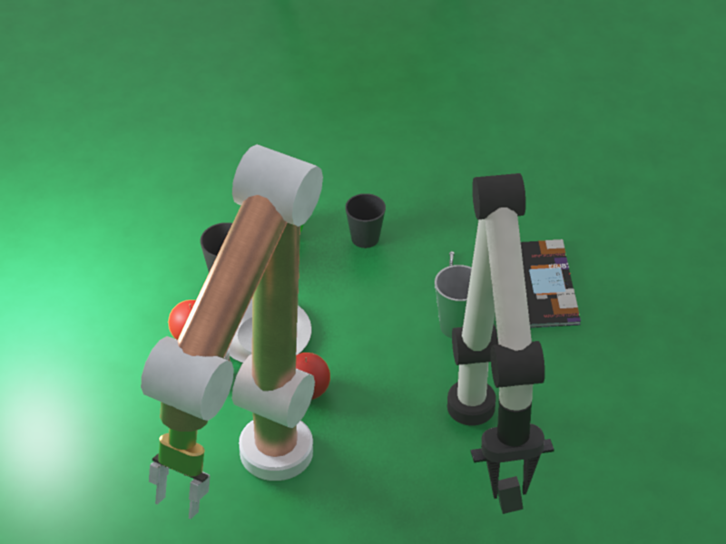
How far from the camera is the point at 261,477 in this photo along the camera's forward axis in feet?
10.436

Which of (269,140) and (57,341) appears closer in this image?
(57,341)

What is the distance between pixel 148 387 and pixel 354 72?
1322 millimetres

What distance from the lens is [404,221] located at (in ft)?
11.867

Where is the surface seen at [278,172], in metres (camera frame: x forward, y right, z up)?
(2.786, -0.123, 0.145)

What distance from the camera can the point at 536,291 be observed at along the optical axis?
3477 millimetres

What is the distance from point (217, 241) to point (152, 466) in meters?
0.714

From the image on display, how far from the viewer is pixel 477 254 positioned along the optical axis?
2.918m

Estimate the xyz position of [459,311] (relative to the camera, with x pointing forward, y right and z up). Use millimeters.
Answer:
(3342, 169, -69)

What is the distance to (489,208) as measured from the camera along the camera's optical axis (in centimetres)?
278.1

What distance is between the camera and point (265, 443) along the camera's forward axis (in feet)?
10.355

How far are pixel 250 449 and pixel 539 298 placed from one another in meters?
0.628

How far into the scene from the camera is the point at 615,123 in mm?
3813

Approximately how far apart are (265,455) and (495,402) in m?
0.405

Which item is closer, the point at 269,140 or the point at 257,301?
the point at 257,301

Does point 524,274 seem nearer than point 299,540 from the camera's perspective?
No

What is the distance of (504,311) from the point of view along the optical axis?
2.774m
